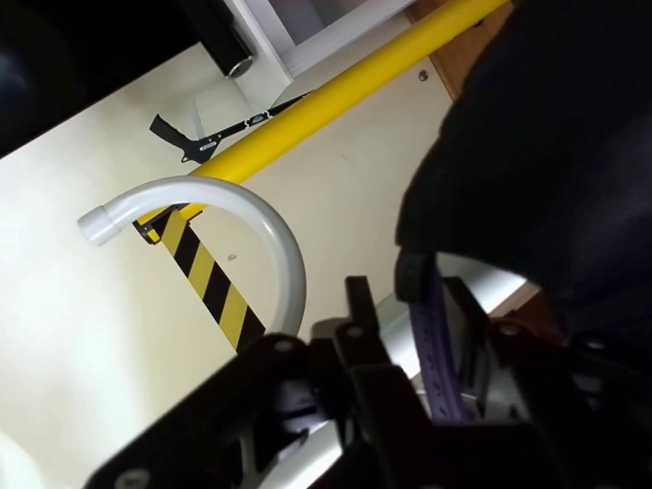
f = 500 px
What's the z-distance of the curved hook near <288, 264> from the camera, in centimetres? 25.1 centimetres
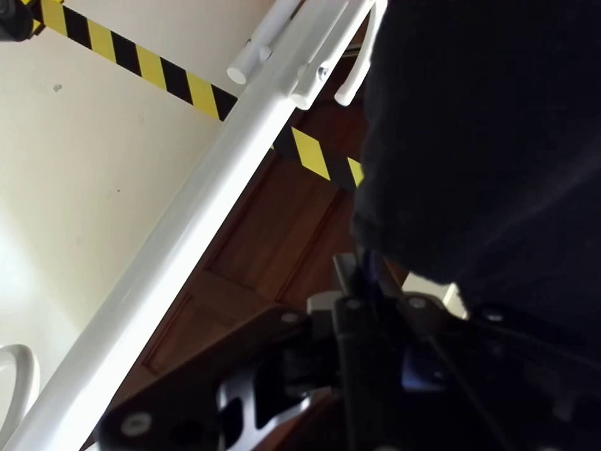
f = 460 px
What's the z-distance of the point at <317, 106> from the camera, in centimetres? 198.8 centimetres
